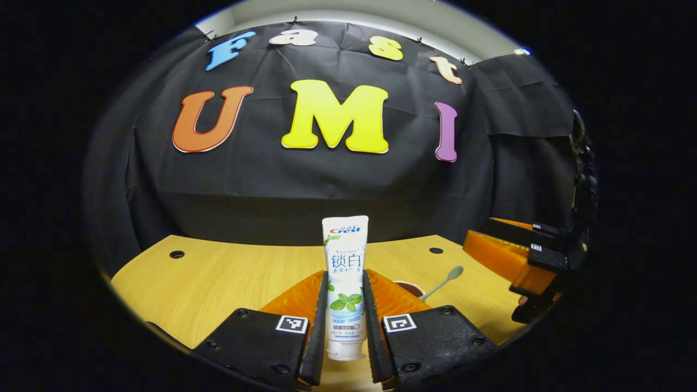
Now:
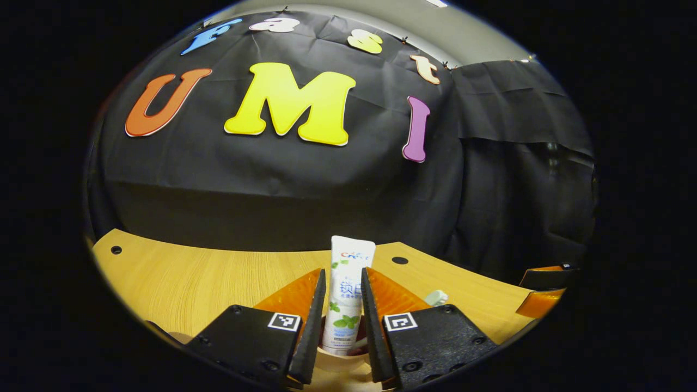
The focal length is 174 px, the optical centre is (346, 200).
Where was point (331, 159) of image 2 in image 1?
[375, 165]
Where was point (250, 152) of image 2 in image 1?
[307, 163]
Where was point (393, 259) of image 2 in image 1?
[430, 249]
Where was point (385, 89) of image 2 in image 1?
[413, 96]
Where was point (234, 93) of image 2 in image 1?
[282, 110]
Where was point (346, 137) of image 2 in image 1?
[387, 145]
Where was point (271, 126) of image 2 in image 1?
[322, 139]
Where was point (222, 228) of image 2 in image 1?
[287, 227]
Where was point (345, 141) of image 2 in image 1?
[386, 149]
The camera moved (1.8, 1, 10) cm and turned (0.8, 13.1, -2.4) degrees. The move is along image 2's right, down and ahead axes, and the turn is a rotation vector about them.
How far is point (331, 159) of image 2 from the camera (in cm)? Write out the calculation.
Same point in image 1: (375, 165)
Lens distortion: too large to triangulate
Depth: about 50.6 cm
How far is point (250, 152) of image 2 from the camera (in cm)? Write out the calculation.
Same point in image 1: (307, 163)
Lens distortion: too large to triangulate
Depth: about 38.2 cm
